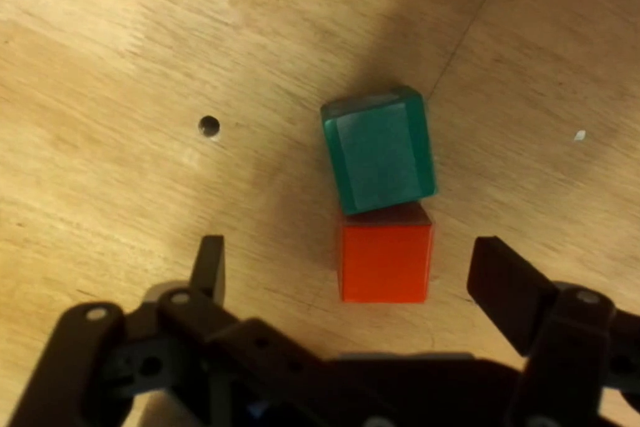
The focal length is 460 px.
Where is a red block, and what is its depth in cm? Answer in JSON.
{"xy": [385, 235], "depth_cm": 18.4}
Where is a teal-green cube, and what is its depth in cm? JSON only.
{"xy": [374, 125], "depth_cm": 16.8}
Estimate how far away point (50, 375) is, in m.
0.087
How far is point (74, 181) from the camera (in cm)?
21.6
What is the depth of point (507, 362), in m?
0.237
